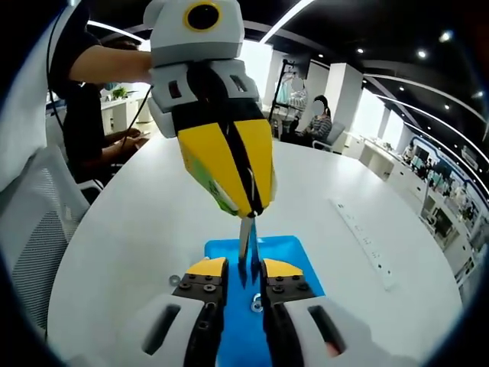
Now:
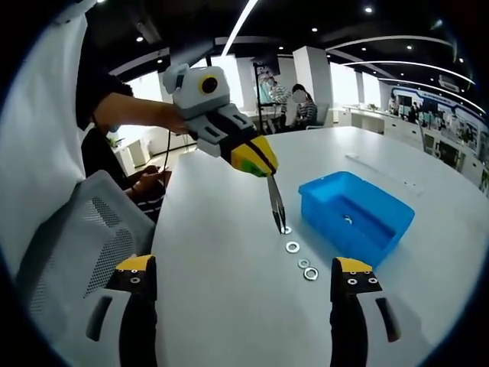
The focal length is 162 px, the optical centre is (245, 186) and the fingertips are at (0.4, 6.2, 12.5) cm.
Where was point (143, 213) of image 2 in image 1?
[80, 192]
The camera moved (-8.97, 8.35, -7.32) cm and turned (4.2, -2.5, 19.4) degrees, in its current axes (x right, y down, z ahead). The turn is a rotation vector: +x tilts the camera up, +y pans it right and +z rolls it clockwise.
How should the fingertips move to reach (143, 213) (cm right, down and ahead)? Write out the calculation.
Match in image 1: (80, 192)
Lens distortion: too large to triangulate
Estimated depth ≈ 27.3 cm
Right of the camera ≈ -20.3 cm
Down from the camera ≈ 5.4 cm
From the fingertips = (right, down, depth) - fingertips = (-20.3, 5.4, 27.3) - (0.4, 6.2, 12.5) = (-20.7, -0.8, 14.8) cm
Between the fingers? no
